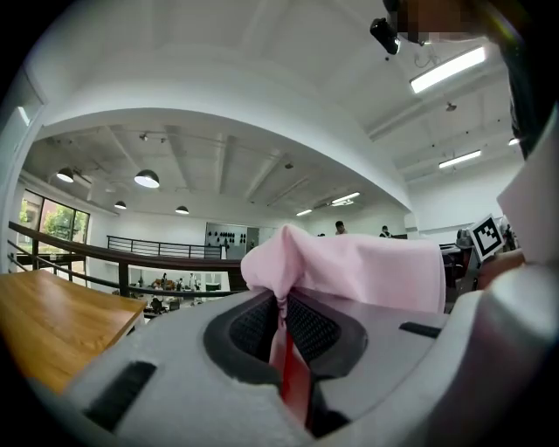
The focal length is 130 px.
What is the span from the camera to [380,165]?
2.49 metres

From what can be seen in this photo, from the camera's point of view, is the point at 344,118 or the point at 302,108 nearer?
the point at 302,108

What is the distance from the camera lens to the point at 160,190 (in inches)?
203.75

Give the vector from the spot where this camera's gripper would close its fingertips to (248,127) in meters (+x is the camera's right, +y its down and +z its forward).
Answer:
(-0.312, -0.972, 0.959)

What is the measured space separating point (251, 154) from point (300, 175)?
2040 mm

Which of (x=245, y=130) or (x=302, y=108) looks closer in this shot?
(x=245, y=130)

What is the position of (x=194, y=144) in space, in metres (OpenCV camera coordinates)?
(-2.553, -2.353, 3.151)

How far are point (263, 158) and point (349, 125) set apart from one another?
9.050 ft

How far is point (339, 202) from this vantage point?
18.421ft

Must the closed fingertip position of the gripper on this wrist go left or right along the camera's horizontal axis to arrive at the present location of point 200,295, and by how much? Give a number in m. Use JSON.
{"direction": "left", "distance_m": 0.616}

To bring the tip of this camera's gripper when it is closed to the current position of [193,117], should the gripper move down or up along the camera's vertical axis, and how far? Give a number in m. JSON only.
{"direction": "up", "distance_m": 1.016}

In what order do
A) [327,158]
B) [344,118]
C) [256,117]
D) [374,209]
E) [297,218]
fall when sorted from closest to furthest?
[256,117], [327,158], [344,118], [374,209], [297,218]

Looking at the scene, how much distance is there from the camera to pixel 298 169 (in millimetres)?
4585

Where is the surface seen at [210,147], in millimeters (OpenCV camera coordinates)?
(-2126, -2290, 3384)

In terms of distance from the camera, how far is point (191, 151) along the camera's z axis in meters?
3.42

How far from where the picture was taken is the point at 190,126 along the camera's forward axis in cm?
95.5

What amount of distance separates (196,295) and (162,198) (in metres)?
7.13

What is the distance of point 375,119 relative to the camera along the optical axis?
216.9 cm

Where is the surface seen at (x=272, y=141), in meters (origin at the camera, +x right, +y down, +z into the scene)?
(-0.082, -0.876, 1.276)

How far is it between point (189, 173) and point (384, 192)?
21.309 feet

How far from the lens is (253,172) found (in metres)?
4.92

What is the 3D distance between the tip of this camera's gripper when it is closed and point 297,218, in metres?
8.56

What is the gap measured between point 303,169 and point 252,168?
1.88 m

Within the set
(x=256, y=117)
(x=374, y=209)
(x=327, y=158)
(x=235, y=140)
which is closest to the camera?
(x=256, y=117)

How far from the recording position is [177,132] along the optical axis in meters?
2.48

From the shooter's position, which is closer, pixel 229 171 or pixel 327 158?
pixel 327 158

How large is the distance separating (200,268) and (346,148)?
7.917 ft
